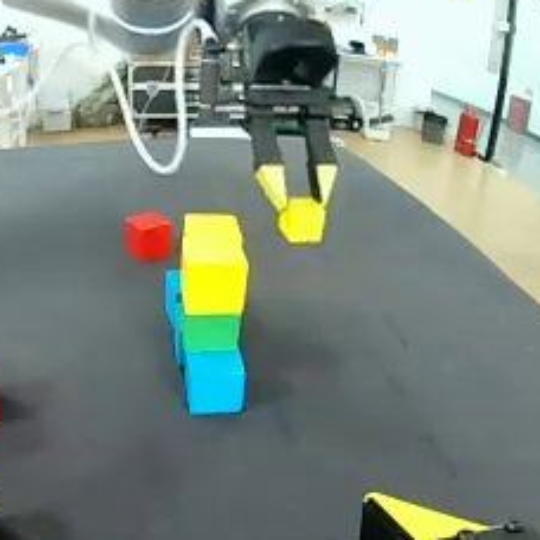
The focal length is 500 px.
If a pointer moved straight across the picture from left to right, would it pass the blue cube near column 216, row 373 before the yellow cube near column 301, row 223? -> Yes
In the camera view, does sliding the yellow cube near column 301, row 223 toward the blue cube near column 216, row 373 mean moving it right or left? -> Left
In a re-render with exponential distance fog, which would show stronger contrast, the yellow cube near column 301, row 223 or the blue cube near column 216, row 373? -> The blue cube
